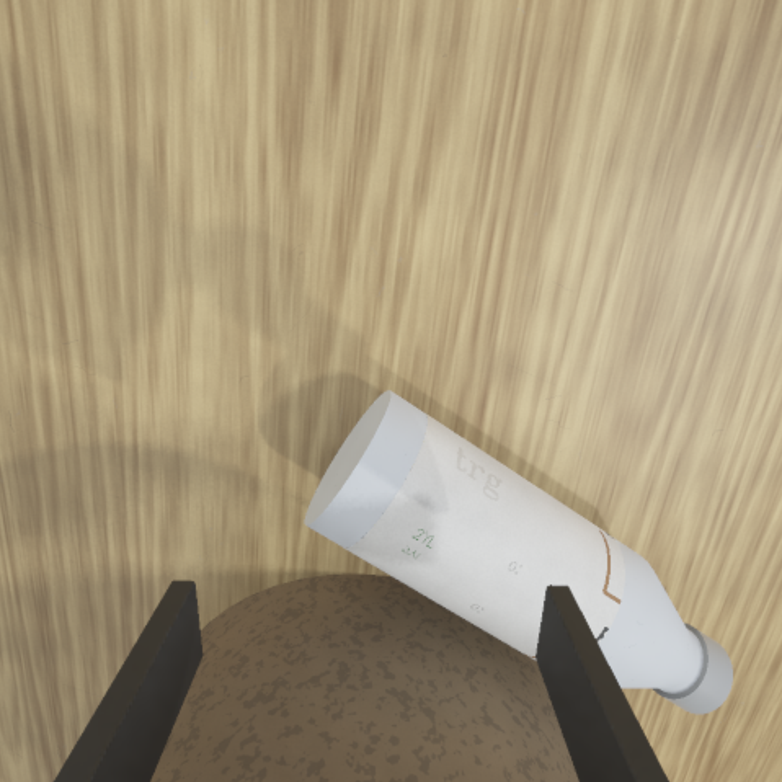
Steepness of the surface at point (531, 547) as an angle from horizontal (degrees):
38
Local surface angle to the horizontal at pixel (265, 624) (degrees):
84
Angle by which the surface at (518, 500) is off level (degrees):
65
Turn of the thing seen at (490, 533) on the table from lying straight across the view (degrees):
34
